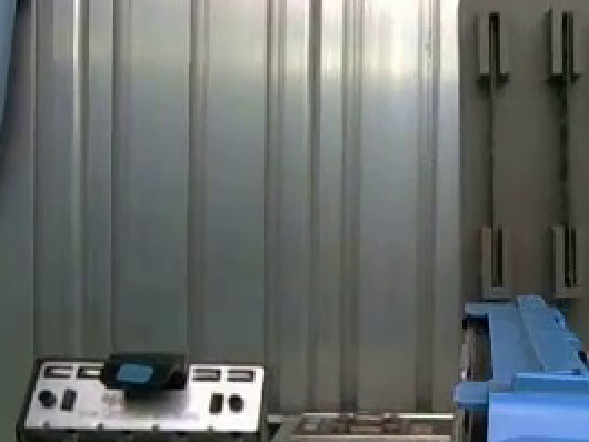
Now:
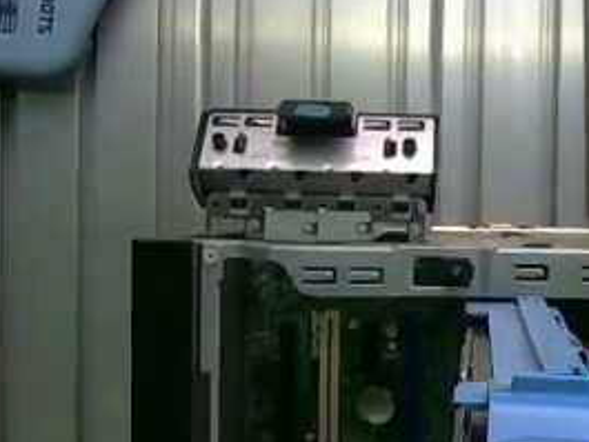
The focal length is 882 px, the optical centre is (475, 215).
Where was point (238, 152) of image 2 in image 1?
[66, 409]
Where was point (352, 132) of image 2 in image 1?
[181, 384]
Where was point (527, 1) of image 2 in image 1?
[403, 180]
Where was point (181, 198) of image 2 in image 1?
hidden
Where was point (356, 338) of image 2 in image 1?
out of view
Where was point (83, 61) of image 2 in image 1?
out of view
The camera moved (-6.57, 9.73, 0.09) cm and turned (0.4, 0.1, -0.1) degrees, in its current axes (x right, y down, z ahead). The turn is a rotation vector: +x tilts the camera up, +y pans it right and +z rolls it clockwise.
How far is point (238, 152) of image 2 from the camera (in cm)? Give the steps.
Same point in image 1: (66, 409)
Lens distortion: small
Without the rotation = (66, 409) rotated by (-0.4, -0.1, 0.1) degrees = (63, 415)
Shift in y = 415 - 152 = 263 px
Pixels from centre = 415 - 215 = 200 px
Depth = (focal length * move down - pixels from centre * move ahead) / shift = (882 * 9.73 - 200 * 0.09) / 263 = (8581.86 - 18) / 263 = 8563.86 / 263 = 32.6 cm
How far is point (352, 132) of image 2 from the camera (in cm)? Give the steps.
Same point in image 1: (181, 384)
Lens distortion: small
Without the rotation = (181, 384) rotated by (-0.4, -0.1, 0.1) degrees = (179, 390)
Shift in y = 390 - 132 = 258 px
Pixels from centre = 390 - 215 = 175 px
Depth = (focal length * move down - pixels from centre * move ahead) / shift = (882 * 9.73 - 175 * 0.09) / 258 = (8581.86 - 15.75) / 258 = 8566.11 / 258 = 33.2 cm
